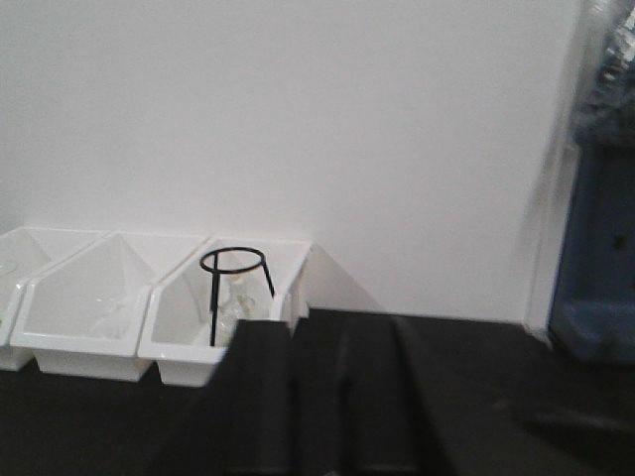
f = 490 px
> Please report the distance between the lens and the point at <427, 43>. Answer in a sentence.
I'd say 60.8 cm.
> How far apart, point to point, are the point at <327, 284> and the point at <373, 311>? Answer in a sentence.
The distance is about 8.2 cm.
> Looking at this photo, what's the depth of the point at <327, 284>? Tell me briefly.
73.4 cm from the camera.
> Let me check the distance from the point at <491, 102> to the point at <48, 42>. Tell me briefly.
Somewhere around 60.3 cm.
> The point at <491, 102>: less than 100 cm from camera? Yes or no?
Yes
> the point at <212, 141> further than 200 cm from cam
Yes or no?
No
